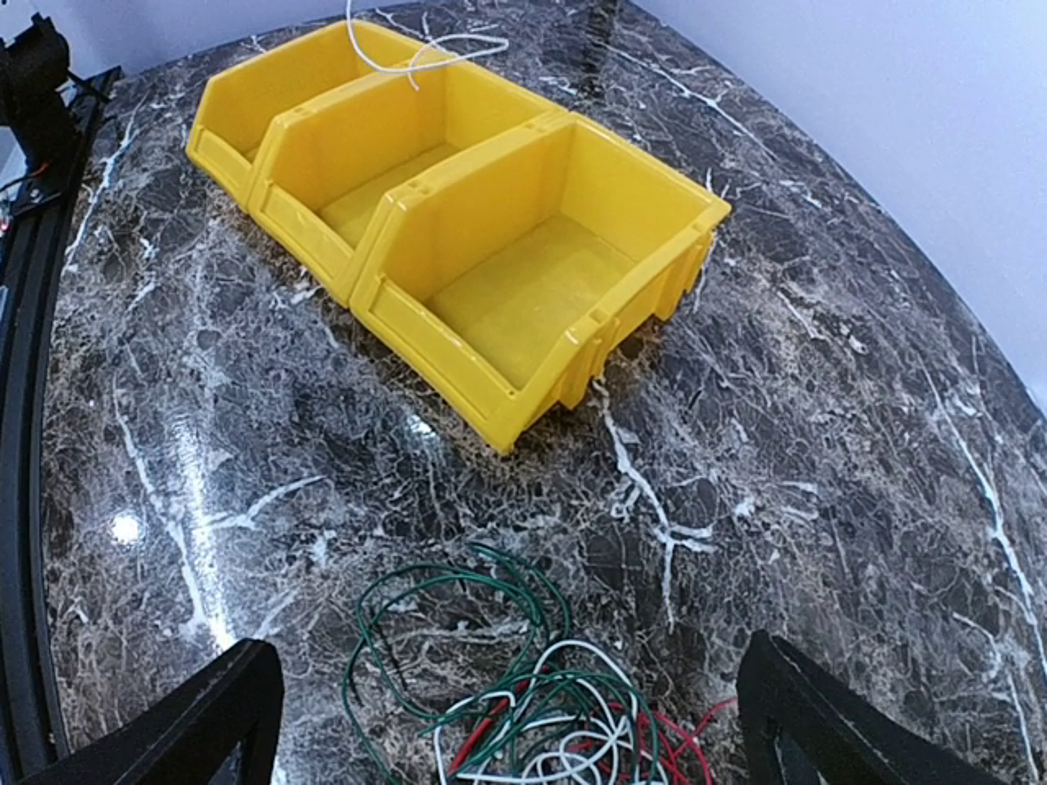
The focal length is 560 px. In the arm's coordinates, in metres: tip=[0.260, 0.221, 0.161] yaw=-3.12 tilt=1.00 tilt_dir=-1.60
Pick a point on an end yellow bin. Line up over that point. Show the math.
End yellow bin: at (517, 257)
Spot straight below the gripper: (484, 693)
Offset right in the image ≈ 0.017 m
Offset up in the image ≈ 0.255 m
Image right, in the arm's axes = (cos(yaw), sin(yaw)) = (cos(-3.12), sin(-3.12)) = (-1.000, -0.022)
Image up, in the arm's axes = (-sin(yaw), cos(yaw)) = (0.022, -1.000)
Move = offset right · image right + offset up · image up = 0.017 · (-1.000, -0.022) + 0.255 · (0.022, -1.000) = (-0.011, -0.255) m
New position = tip + move = (0.260, 0.221) + (-0.011, -0.255) = (0.249, -0.034) m
Distance to move = √((-0.011)² + (-0.255)²) = 0.255 m
Lined up before moving (within 0.02 m)? 0.255 ≥ 0.02, so no
